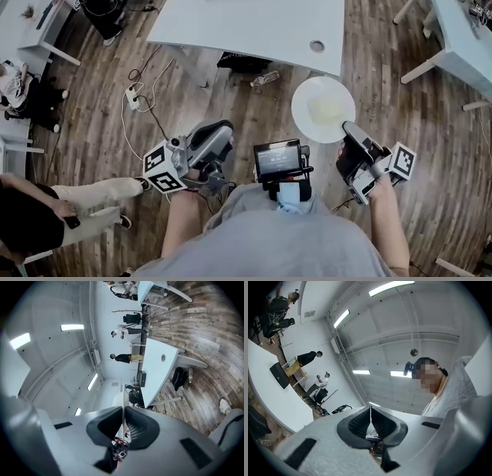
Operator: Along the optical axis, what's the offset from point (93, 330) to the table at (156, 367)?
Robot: Depth difference is -1.78m.
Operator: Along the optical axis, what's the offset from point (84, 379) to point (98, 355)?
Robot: Depth difference is 0.59m.
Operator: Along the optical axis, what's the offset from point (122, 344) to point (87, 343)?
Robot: Depth difference is -0.75m.
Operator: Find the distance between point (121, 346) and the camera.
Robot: It's roughly 3.25m from the lens.
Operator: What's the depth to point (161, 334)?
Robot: It's roughly 1.21m from the lens.
